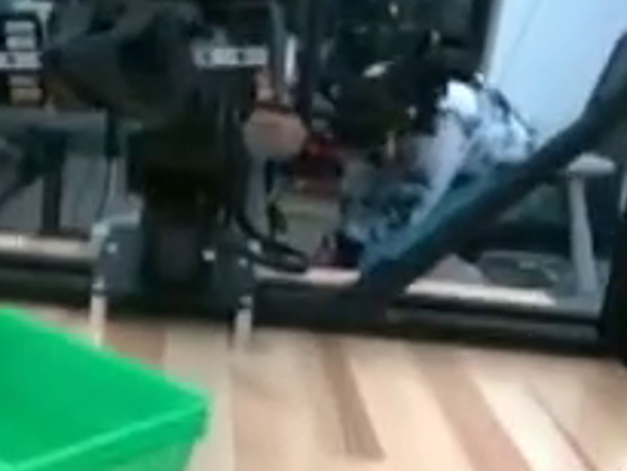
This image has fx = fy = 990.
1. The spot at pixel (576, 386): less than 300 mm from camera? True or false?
False
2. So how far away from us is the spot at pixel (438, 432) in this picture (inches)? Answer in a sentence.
In this image, the depth of the spot at pixel (438, 432) is roughly 24.9 in.
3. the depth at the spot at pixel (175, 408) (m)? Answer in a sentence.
The spot at pixel (175, 408) sits 0.428 m from the camera.
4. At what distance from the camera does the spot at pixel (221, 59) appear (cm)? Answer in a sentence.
Relative to the camera, the spot at pixel (221, 59) sits at a depth of 58.1 cm.
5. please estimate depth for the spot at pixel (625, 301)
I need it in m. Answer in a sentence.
The spot at pixel (625, 301) has a depth from the camera of 0.818 m.
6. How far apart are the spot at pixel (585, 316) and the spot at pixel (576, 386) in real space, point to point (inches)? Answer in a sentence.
The distance of the spot at pixel (585, 316) from the spot at pixel (576, 386) is about 4.5 in.
